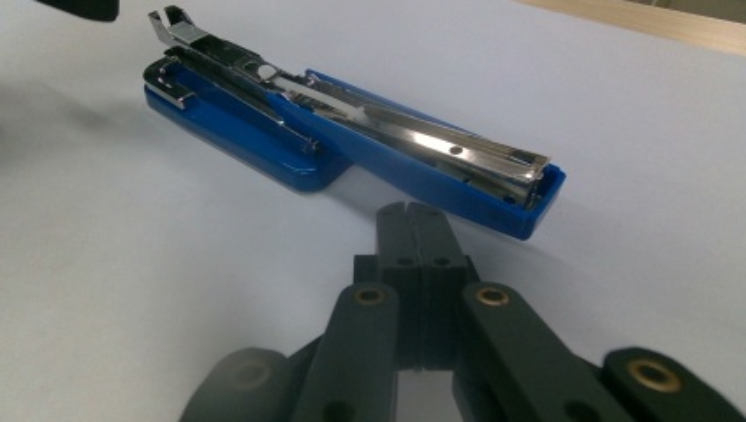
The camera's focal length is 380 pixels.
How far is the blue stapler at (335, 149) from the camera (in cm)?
15.3
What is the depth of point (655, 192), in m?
0.152
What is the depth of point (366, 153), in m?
0.137
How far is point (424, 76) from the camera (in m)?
0.215
